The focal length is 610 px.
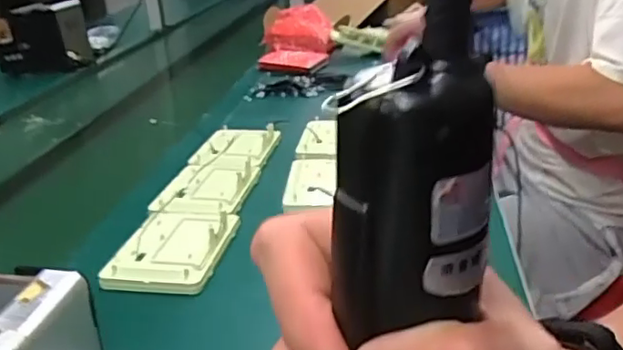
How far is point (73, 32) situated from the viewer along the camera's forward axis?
1.372m

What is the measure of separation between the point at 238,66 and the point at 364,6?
0.373 meters

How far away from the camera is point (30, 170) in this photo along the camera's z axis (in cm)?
91.6

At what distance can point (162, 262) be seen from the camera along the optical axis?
0.561m

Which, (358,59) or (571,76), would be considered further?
(358,59)

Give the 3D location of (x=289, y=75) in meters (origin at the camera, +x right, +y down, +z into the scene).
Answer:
(-0.043, -0.193, 1.174)

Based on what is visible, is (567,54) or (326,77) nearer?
(567,54)

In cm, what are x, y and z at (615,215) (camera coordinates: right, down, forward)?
(48.2, 6.4, 96.2)

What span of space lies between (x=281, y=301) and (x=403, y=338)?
0.116ft

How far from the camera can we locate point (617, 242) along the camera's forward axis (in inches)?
37.90

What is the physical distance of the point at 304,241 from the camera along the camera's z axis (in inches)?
6.67

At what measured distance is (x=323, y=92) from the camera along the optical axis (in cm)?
110.6

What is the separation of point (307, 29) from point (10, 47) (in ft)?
2.255

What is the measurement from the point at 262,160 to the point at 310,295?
65.0 cm

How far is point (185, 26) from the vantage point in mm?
1897

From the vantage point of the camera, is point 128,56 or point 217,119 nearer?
point 217,119

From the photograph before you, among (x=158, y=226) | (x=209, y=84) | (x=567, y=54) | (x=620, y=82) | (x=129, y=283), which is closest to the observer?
(x=129, y=283)

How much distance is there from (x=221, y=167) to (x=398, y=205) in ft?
2.039

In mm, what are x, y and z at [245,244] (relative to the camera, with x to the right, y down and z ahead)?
(-69, 72, 631)

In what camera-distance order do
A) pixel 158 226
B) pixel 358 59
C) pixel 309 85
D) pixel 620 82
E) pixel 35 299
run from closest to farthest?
pixel 35 299 → pixel 158 226 → pixel 620 82 → pixel 309 85 → pixel 358 59

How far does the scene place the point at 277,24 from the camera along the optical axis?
1329 millimetres

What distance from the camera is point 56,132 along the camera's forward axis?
3.473 ft

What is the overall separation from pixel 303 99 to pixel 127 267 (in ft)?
1.862
